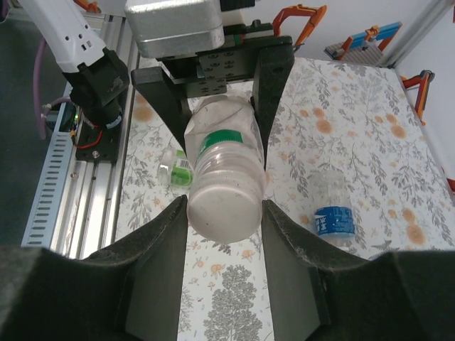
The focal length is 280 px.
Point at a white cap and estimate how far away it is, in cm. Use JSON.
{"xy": [225, 202], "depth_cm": 14.0}
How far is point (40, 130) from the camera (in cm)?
49.7
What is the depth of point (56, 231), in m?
0.440
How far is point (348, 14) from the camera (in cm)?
72.7
